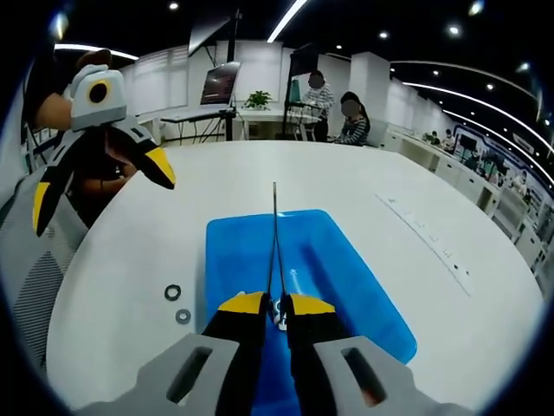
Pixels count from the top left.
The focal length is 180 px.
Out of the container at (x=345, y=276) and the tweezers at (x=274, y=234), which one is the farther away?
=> The tweezers.
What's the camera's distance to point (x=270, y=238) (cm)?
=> 19.3 cm.
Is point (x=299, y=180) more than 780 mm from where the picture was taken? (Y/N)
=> N.
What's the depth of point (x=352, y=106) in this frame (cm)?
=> 165.8 cm.
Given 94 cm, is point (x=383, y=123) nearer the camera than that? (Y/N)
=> N.
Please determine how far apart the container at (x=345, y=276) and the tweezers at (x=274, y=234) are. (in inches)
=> 3.2 in.
